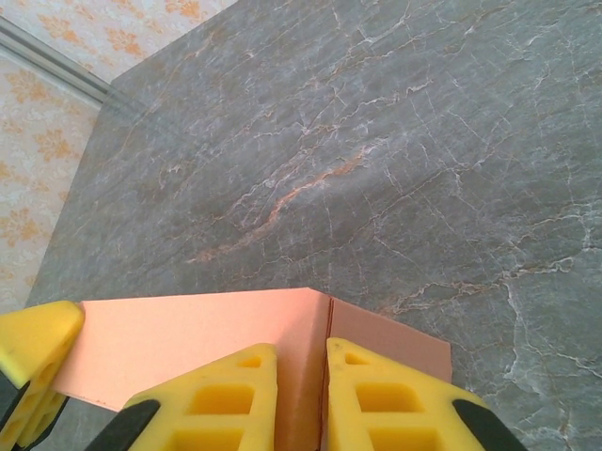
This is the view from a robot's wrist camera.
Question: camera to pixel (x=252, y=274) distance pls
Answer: About 26.1 cm.

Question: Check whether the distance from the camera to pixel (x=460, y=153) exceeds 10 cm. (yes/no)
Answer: Yes.

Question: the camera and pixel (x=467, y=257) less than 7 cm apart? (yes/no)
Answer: No.

